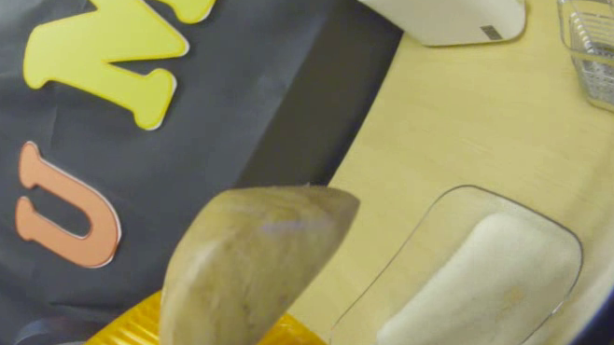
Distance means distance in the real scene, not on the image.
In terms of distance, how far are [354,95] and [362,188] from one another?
0.189 metres

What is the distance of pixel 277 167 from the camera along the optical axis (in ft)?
1.866

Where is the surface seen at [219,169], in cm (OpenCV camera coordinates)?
(-15.4, -0.8, 53.2)

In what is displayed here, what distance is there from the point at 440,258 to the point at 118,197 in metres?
0.562

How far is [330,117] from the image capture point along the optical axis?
0.557 meters

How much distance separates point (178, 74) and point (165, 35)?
0.247 feet

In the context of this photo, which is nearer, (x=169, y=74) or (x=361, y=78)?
(x=169, y=74)

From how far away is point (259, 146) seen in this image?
53.1cm

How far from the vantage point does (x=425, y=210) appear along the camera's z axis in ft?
1.345

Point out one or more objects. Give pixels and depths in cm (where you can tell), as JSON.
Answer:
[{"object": "wooden spoon", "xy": [243, 280], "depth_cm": 5.8}, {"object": "rice container", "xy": [471, 294]}]

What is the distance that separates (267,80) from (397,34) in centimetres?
30.7

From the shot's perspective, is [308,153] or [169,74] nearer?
[169,74]

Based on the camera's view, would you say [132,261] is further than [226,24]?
Yes

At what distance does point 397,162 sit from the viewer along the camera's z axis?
498mm

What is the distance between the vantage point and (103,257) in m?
0.564

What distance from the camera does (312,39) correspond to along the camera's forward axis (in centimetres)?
46.2

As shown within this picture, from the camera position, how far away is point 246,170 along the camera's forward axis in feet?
1.796

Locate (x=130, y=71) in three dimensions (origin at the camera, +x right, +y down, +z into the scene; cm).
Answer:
(-27.1, -19.1, 40.9)
